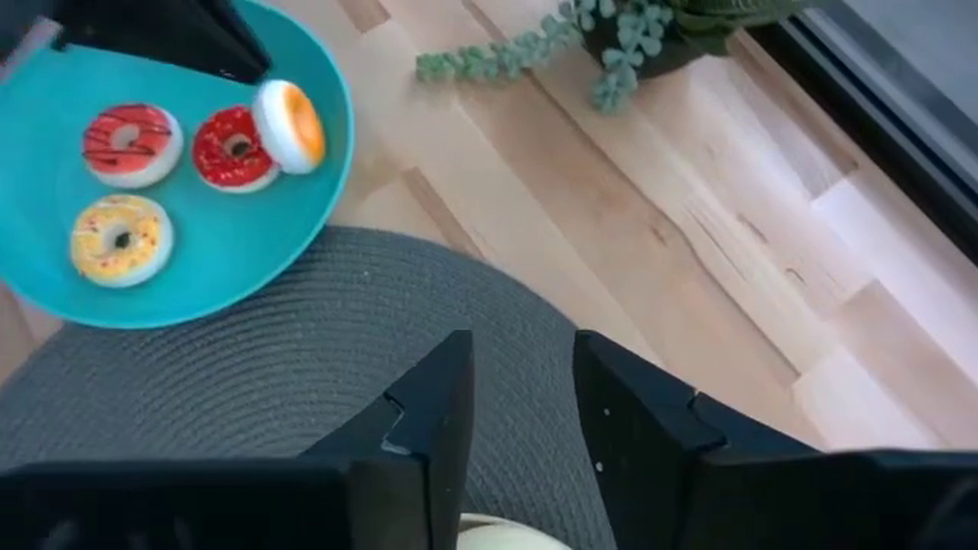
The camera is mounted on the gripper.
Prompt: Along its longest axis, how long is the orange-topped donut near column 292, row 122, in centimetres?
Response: around 4.7 centimetres

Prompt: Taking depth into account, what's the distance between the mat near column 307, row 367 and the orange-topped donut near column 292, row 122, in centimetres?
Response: around 12.5 centimetres

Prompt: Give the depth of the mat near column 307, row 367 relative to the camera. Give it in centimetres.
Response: around 25.6 centimetres

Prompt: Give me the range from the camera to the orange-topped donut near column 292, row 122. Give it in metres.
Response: around 0.250 metres

